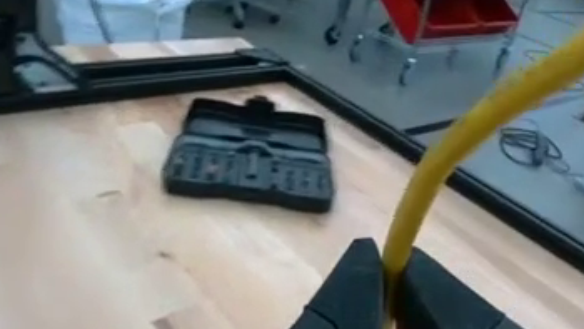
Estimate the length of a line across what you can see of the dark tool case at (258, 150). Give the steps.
True size ≈ 15.1 cm
Edge pixels: (176, 140), (328, 160)
Size in the image = √((328 - 176)² + (160 - 140)²) = 153 px
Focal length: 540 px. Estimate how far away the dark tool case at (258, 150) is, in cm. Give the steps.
Distance from the camera = focal length · true size / size in the image = 540 · 15.1 / 153 = 53.3 cm
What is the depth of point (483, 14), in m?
3.445
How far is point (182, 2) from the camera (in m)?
1.740
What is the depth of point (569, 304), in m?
0.461
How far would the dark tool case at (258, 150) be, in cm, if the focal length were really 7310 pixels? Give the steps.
Distance from the camera = focal length · true size / size in the image = 7310 · 15.1 / 153 = 721.4 cm
